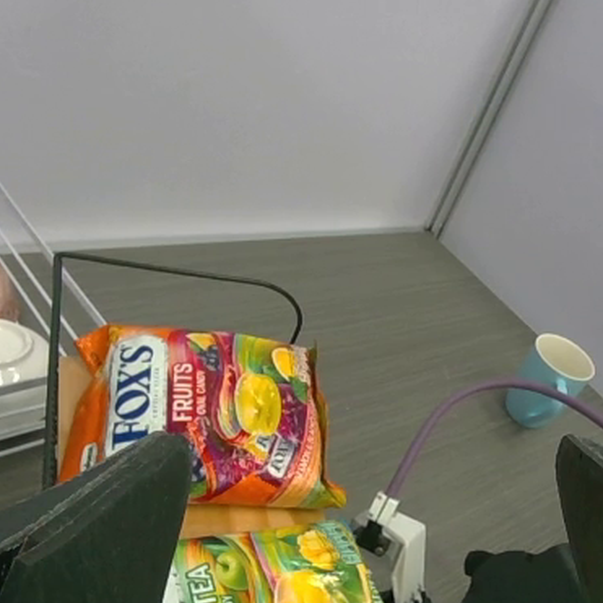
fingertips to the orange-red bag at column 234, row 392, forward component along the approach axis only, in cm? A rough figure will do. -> ~16 cm
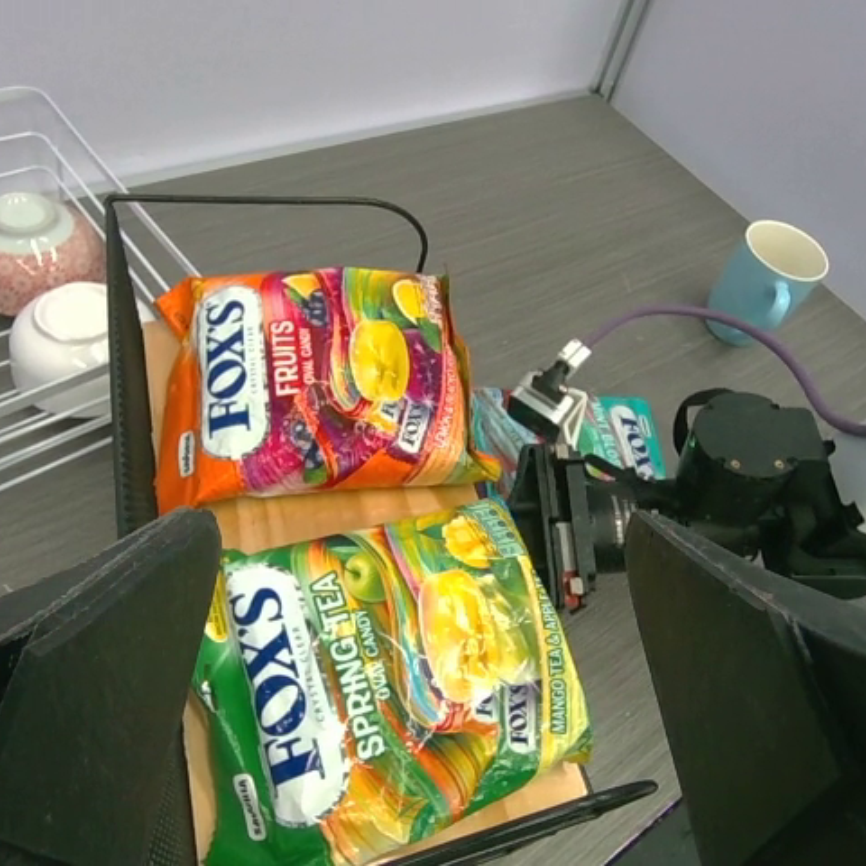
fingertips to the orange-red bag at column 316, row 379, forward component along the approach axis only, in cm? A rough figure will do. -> ~15 cm
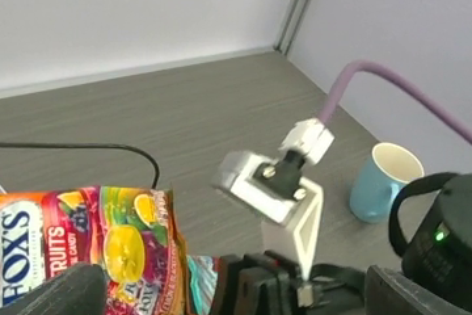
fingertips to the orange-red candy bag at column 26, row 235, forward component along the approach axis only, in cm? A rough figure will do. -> ~13 cm
